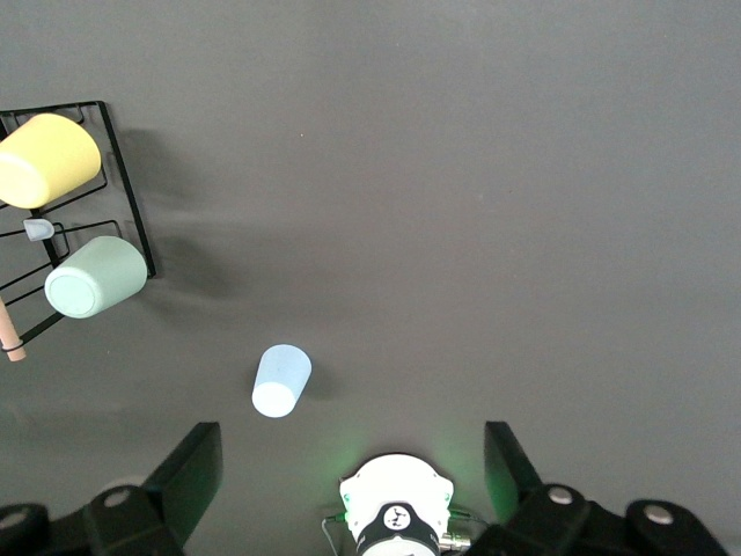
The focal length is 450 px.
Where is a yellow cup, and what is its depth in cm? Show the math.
Position in the image: (50, 155)
Edge pixels: (23, 125), (61, 195)
Size in pixels = sqrt((61 - 23)**2 + (195 - 125)**2) = 80 px
Physical size ~ 7.3 cm
Distance from the camera = focal length * physical size / size in pixels = 450 * 7.3 / 80 = 41.1 cm
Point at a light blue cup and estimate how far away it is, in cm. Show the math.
Position in the image: (104, 272)
Edge pixels: (52, 304), (137, 251)
Size in pixels = sqrt((137 - 52)**2 + (304 - 251)**2) = 100 px
Physical size ~ 10.2 cm
Distance from the camera = focal length * physical size / size in pixels = 450 * 10.2 / 100 = 45.9 cm
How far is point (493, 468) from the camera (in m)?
0.137
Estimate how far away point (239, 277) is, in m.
0.614
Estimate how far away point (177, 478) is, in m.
0.120
